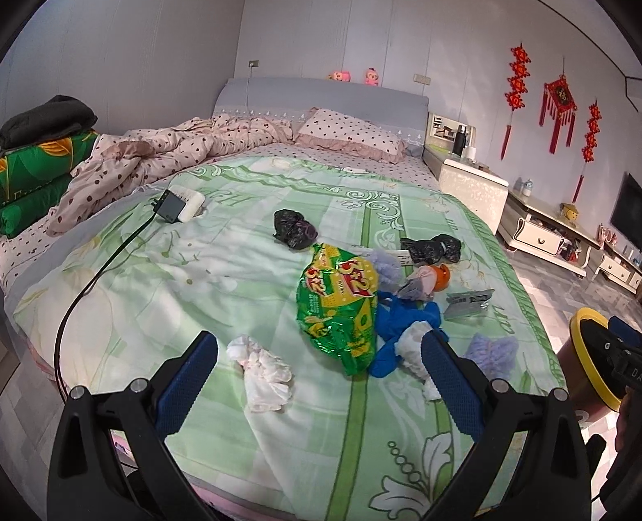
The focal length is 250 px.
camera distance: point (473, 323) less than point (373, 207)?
Yes.
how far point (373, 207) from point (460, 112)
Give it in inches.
About 83.1 inches.
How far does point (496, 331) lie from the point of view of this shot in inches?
About 11.5 inches.
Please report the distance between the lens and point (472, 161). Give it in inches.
About 54.1 inches.
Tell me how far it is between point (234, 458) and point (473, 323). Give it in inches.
About 13.4 inches.
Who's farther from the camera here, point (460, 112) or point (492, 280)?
Point (460, 112).
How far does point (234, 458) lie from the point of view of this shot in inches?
About 5.9 inches.
